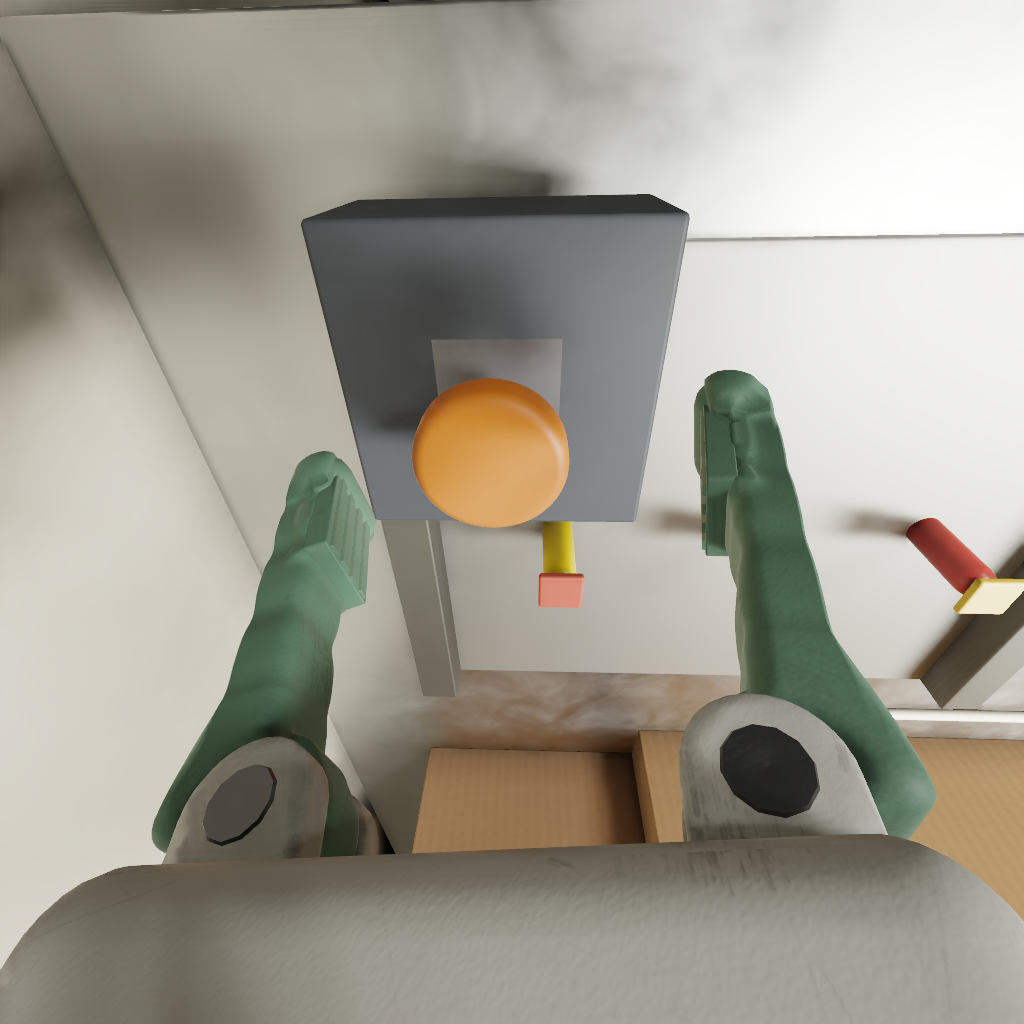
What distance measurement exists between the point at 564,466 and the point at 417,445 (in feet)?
0.14

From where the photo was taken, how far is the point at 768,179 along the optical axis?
21.0 centimetres

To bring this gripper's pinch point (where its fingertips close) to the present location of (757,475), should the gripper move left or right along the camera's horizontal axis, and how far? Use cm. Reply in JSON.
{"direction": "right", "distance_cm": 4.4}

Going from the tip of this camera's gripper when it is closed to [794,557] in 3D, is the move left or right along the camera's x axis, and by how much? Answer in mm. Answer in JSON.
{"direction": "right", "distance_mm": 42}

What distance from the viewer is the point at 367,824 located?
7.5 cm

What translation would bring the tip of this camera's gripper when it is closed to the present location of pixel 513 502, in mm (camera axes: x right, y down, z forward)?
(-1, 12, 15)

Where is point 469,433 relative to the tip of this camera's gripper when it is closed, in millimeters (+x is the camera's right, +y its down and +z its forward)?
(-14, -7, 1)

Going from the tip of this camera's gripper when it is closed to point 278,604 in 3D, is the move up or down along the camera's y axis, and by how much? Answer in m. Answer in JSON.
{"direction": "down", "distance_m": 0.034}

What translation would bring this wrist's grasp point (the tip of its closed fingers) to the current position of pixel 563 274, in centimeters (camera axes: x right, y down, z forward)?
(1.5, -6.1, 1.9)

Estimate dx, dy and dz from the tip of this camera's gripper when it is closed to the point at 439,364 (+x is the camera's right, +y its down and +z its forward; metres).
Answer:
(-0.028, -0.039, 0.039)

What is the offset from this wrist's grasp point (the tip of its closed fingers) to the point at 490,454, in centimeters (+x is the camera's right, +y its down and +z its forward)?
(-0.8, -0.2, 0.5)

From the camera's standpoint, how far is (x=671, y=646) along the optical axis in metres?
0.40

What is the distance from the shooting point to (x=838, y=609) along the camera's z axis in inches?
14.38

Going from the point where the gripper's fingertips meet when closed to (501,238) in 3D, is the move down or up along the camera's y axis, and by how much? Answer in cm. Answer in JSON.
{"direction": "up", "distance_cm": 7.0}

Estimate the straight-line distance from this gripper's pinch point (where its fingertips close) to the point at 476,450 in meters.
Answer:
0.01

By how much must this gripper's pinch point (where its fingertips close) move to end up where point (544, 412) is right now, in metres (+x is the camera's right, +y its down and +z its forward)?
(0.007, -0.013, 0.000)

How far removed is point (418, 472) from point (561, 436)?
0.04m

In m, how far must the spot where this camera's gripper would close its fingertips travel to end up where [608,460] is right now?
0.07

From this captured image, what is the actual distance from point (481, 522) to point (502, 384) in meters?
0.04

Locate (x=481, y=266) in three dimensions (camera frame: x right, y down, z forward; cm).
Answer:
(-1.0, -7.9, 15.4)
